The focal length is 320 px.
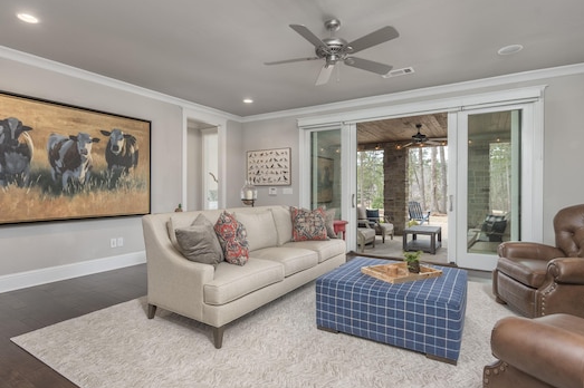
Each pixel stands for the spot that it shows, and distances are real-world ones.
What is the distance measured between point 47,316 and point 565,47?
5761 millimetres

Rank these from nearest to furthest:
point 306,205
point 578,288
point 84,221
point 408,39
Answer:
point 578,288 → point 408,39 → point 84,221 → point 306,205

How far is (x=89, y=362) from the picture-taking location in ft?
6.97

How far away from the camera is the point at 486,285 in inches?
151

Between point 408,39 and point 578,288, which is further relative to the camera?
point 408,39

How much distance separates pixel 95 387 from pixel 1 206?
2649 millimetres

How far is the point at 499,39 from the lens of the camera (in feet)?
10.6

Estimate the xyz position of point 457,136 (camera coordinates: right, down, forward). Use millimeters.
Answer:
(2379, -830, 4664)

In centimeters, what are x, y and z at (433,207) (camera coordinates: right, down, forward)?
(472, 46, 1080)

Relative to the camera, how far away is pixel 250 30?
2984mm

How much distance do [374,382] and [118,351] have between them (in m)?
1.76

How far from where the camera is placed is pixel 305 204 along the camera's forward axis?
5962 millimetres

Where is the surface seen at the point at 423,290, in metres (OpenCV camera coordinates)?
(0.96, 0.70, 2.36)

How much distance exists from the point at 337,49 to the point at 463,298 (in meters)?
2.21

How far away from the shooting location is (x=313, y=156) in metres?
6.01

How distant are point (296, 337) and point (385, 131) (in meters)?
5.77

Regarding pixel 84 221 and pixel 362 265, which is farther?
pixel 84 221

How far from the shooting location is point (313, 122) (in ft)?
18.9

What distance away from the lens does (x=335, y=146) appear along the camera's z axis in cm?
576

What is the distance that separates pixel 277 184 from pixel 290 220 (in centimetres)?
212

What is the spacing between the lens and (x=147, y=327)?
8.77ft

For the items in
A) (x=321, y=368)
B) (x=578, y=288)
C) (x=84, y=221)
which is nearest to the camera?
(x=321, y=368)

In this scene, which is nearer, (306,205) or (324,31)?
(324,31)
